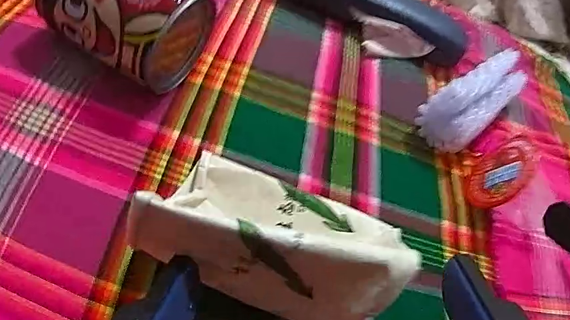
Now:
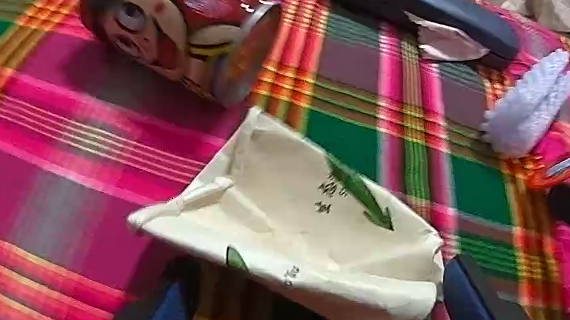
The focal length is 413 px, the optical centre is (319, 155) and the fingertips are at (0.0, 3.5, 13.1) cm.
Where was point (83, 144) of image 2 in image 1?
[27, 123]
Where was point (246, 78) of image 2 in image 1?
[180, 66]
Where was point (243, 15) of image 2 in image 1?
[172, 6]
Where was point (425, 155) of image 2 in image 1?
[353, 146]
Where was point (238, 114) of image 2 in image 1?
[170, 100]
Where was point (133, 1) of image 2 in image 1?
out of view
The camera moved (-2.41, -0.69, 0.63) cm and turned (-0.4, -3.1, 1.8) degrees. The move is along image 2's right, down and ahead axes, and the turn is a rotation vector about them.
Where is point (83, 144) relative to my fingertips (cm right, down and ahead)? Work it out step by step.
Same point in image 1: (27, 123)
Lens distortion: too large to triangulate
Estimated depth ≈ 14.8 cm
Right of the camera ≈ -9.6 cm
Down from the camera ≈ -0.4 cm
From the fingertips = (right, down, depth) - fingertips = (-9.6, -0.4, 14.8) - (0.0, 3.5, 13.1) = (-9.6, -3.9, 1.7) cm
Would the fingertips close on that exact spot? no
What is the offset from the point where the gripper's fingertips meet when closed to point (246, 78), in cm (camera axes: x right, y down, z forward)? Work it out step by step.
Same point in image 1: (180, 66)
Lens distortion: too large to triangulate
Estimated depth ≈ 17.6 cm
Right of the camera = (x - centre x) · depth / focal length = (246 - 319) · 17.6 / 413 = -3.1 cm
Down from the camera = (y - centre y) · depth / focal length = (78 - 155) · 17.6 / 413 = -3.3 cm
From the fingertips = (right, down, depth) - fingertips = (-3.1, -3.3, 17.6) - (0.0, 3.5, 13.1) = (-3.1, -6.8, 4.5) cm
Would the fingertips close on that exact spot? no
